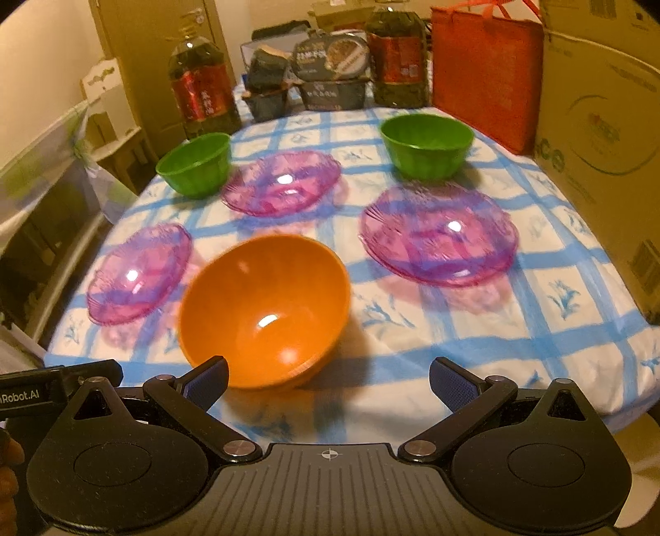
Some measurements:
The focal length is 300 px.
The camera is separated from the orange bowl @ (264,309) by 32.0 centimetres.
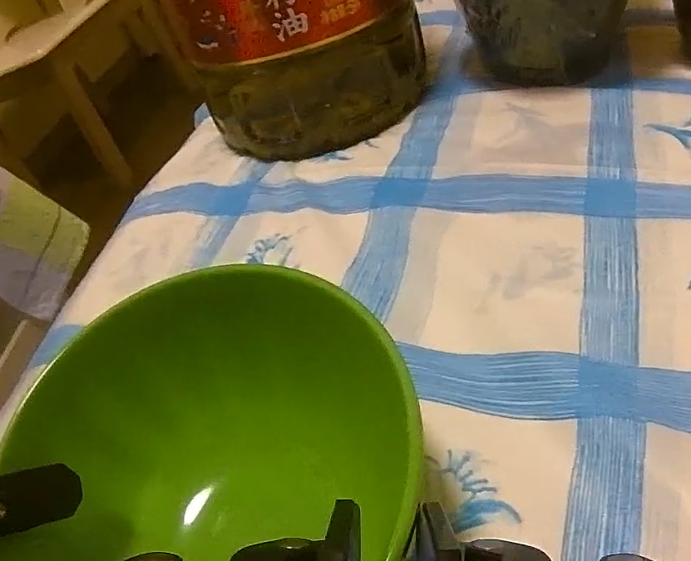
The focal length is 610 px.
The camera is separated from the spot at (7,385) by 71.2 centimetres.
